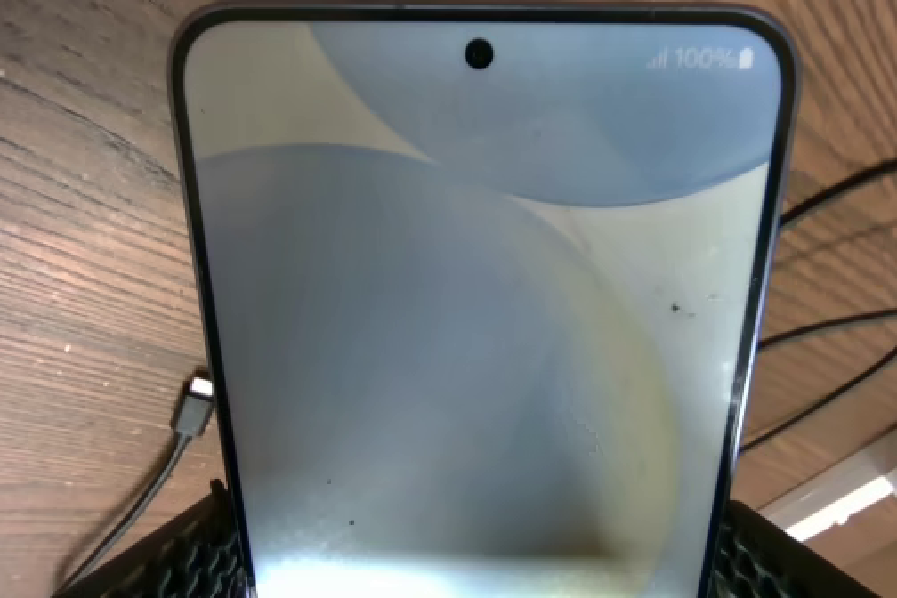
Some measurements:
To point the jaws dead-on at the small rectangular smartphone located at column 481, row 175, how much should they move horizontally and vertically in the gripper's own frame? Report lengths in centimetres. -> Just 0.0 cm right and 5.7 cm up.
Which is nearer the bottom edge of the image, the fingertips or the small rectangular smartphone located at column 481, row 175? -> The fingertips are nearer the bottom of the image than the small rectangular smartphone located at column 481, row 175.
